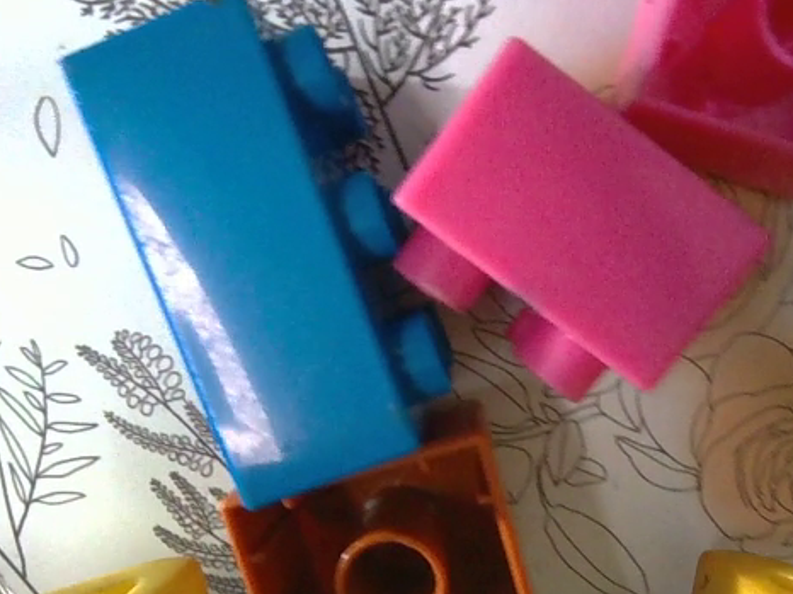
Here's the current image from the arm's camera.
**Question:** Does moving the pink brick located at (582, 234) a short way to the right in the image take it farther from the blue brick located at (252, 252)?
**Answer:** yes

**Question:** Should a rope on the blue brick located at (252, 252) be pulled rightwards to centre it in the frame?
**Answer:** yes

